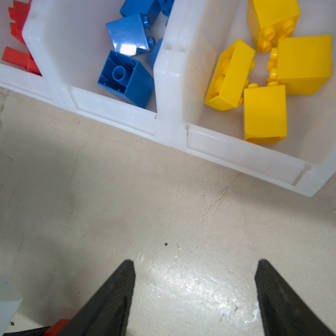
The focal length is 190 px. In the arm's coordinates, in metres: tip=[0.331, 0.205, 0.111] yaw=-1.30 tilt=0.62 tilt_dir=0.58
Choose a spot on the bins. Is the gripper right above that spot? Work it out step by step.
Bins: pixel (244, 158)
Where the gripper would land: (215, 231)
Error right in the image ≈ 0.029 m
Error up in the image ≈ 0.061 m
Image right, in the arm's axes = (cos(yaw), sin(yaw)) = (cos(-1.30), sin(-1.30)) = (0.267, -0.964)
Image up, in the arm's axes = (-sin(yaw), cos(yaw)) = (0.964, 0.267)
Move = error right × image right + error up × image up = 0.029 × (0.267, -0.964) + 0.061 × (0.964, 0.267) = (0.067, -0.012) m
New position = tip + move = (0.331, 0.205) + (0.067, -0.012) = (0.398, 0.193) m
Distance to move = √(0.067² + (-0.012)²) = 0.068 m
Lined up (within 0.02 m)? 0.068 ≥ 0.02, so no
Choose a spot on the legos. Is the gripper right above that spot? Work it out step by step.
Legos: pixel (305, 63)
Where the gripper would land: (215, 231)
Error right in the image ≈ 0.079 m
Error up in the image ≈ 0.131 m
Image right, in the arm's axes = (cos(yaw), sin(yaw)) = (cos(-1.30), sin(-1.30)) = (0.267, -0.964)
Image up, in the arm's axes = (-sin(yaw), cos(yaw)) = (0.964, 0.267)
Move = error right × image right + error up × image up = 0.079 × (0.267, -0.964) + 0.131 × (0.964, 0.267) = (0.147, -0.041) m
New position = tip + move = (0.331, 0.205) + (0.147, -0.041) = (0.478, 0.164) m
Distance to move = √(0.147² + (-0.041)²) = 0.153 m
Lined up (within 0.02 m)? 0.153 ≥ 0.02, so no
